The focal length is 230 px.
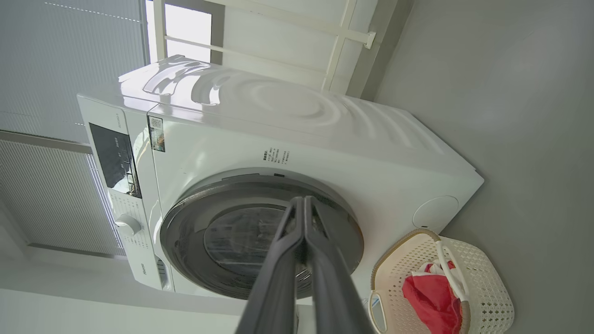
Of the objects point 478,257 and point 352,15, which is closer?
point 478,257

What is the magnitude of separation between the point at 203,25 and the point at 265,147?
99.6 cm

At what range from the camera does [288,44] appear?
44.13 inches

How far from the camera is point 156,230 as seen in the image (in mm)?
484

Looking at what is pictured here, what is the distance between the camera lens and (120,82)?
40.5cm

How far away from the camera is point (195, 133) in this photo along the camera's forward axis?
0.38 m

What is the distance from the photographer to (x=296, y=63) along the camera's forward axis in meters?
1.17

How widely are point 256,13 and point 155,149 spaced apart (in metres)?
0.93

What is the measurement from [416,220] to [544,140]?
0.882ft

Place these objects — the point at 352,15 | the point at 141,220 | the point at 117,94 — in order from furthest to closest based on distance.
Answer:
the point at 352,15 → the point at 141,220 → the point at 117,94

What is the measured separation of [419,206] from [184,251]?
20.63 inches

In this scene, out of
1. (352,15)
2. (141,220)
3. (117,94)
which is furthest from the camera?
(352,15)

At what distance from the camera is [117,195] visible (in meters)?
0.43

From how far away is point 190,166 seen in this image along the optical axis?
1.340 ft

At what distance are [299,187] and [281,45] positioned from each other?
3.140 feet

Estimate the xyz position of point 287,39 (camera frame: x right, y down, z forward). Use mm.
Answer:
(-37, -611, 1109)

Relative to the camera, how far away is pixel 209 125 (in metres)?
0.38

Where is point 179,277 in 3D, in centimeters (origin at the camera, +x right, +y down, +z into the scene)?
(-29.8, 29.2, 58.0)

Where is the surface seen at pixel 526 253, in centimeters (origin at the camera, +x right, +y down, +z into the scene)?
(40.5, 15.7, 37.6)

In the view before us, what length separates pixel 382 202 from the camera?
48.4 centimetres

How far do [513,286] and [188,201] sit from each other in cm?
60.7

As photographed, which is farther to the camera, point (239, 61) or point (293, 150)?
point (239, 61)
